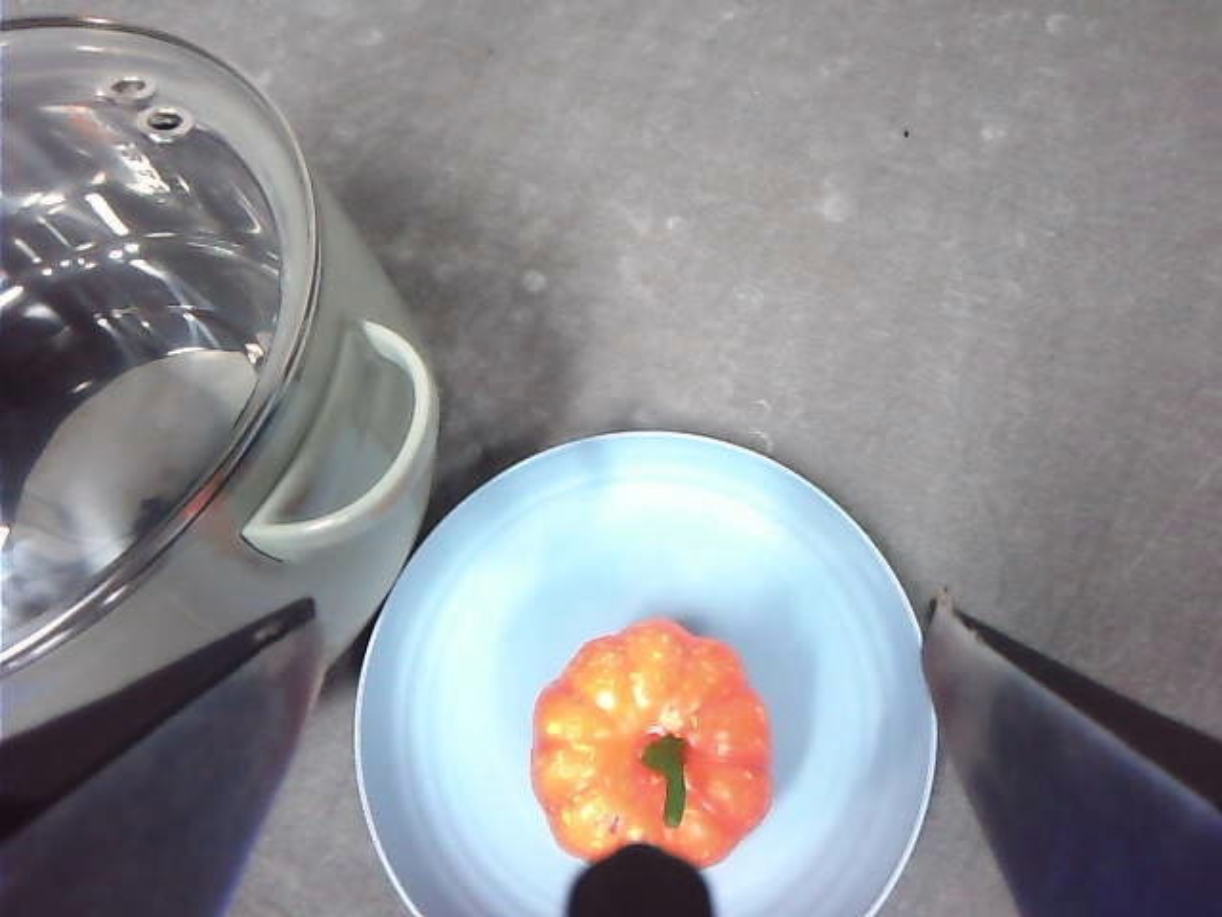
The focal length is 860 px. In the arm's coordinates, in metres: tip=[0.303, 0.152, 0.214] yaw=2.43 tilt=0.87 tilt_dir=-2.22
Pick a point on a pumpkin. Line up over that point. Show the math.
Pumpkin: pixel (652, 736)
Spot straight below the gripper: (649, 765)
Error right in the image ≈ 0.001 m
Error up in the image ≈ 0.008 m
Image right, in the arm's axes = (cos(yaw), sin(yaw)) = (cos(2.43), sin(2.43)) = (-0.757, 0.653)
Image up, in the arm's axes = (-sin(yaw), cos(yaw)) = (-0.653, -0.757)
Move = error right · image right + error up · image up = 0.001 · (-0.757, 0.653) + 0.008 · (-0.653, -0.757) = (-0.006, -0.005) m
Goal = tip + move = (0.303, 0.152) + (-0.006, -0.005) = (0.297, 0.147) m
Length of the move = √((-0.006)² + (-0.005)²) = 0.008 m
Lined up before the move (within 0.02 m)? 0.008 < 0.02, so yes
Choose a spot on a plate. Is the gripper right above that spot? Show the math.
Plate: pixel (631, 514)
Spot straight below the gripper: (649, 765)
Error right in the image ≈ -0.009 m
Error up in the image ≈ 0.103 m
Image right, in the arm's axes = (cos(yaw), sin(yaw)) = (cos(2.43), sin(2.43)) = (-0.757, 0.653)
Image up, in the arm's axes = (-sin(yaw), cos(yaw)) = (-0.653, -0.757)
Move = error right · image right + error up · image up = -0.009 · (-0.757, 0.653) + 0.103 · (-0.653, -0.757) = (-0.060, -0.084) m
Goal = tip + move = (0.303, 0.152) + (-0.060, -0.084) = (0.243, 0.068) m
Length of the move = √((-0.060)² + (-0.084)²) = 0.103 m
Lined up (within 0.02 m)? 0.103 ≥ 0.02, so no
